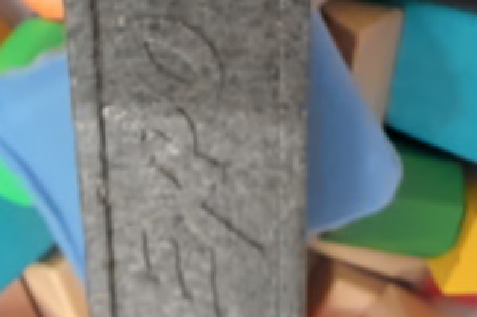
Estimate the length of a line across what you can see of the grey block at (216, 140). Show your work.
Real size ≈ 4.9 cm
Opposite edges: (78, 140), (306, 140)
Apparent size = 306 − 78 = 228 px
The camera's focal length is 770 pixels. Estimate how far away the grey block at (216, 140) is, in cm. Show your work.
Distance = focal length × real size ÷ apparent size = 770 × 4.9 ÷ 228 = 16.5 cm
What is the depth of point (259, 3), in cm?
15.5
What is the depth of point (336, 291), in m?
0.276
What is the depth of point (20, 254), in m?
0.260
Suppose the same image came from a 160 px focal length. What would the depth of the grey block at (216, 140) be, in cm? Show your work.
Distance = focal length × real size ÷ apparent size = 160 × 4.9 ÷ 228 = 3.4 cm
